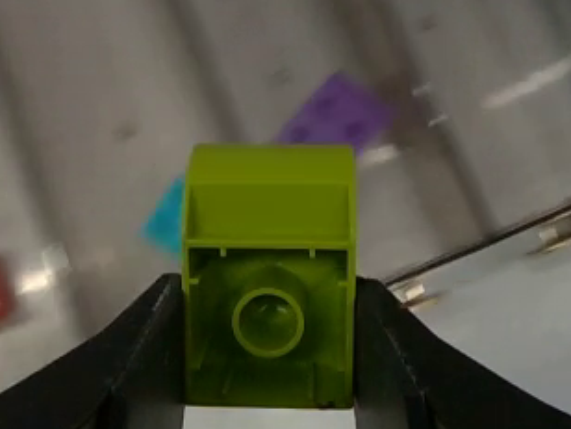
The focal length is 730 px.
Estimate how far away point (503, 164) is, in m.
0.352
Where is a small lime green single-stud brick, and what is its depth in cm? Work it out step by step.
Pixel: (267, 210)
Edges: (268, 145), (268, 405)
Size in pixels = 405 - 145 = 260 px
Actual size: about 4.7 cm
Depth = focal length * actual size / size in pixels = 730 * 4.7 / 260 = 13.2 cm
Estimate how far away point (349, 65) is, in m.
0.357
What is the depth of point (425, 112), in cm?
35.5
